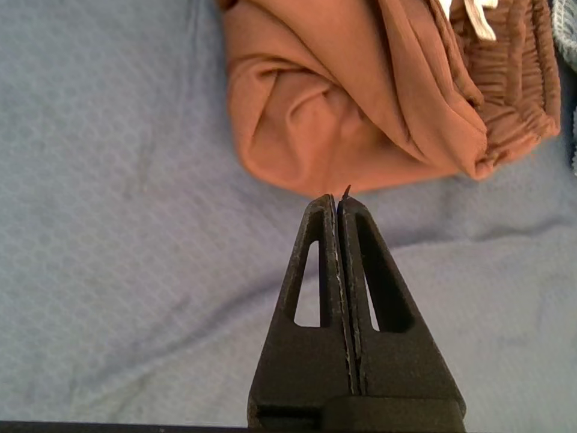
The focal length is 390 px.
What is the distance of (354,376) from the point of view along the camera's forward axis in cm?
7.2

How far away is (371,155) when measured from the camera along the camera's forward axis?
26.5 centimetres

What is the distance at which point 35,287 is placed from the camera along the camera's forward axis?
0.708 ft

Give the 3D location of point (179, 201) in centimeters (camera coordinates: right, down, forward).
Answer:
(-6.6, -0.9, 24.0)

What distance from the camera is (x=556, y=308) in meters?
0.343

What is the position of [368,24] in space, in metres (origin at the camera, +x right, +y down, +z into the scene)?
(0.041, -0.097, 0.198)

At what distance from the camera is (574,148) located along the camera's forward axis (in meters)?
0.344

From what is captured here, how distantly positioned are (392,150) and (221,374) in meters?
0.191

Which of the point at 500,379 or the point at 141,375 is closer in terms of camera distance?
the point at 141,375

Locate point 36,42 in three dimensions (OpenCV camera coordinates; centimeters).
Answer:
(-12.9, -8.9, 20.4)

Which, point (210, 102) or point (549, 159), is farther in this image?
point (549, 159)

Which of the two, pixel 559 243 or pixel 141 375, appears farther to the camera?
pixel 559 243

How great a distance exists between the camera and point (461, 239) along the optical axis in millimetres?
309

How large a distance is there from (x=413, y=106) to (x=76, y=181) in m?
0.189

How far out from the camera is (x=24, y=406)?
0.222 metres

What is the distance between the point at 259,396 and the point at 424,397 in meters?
0.029

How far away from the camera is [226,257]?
0.252 meters

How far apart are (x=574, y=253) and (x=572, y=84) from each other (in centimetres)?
15.1

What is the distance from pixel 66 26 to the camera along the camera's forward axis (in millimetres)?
207

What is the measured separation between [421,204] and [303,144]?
128 millimetres

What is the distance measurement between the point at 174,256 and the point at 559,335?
34.6 cm
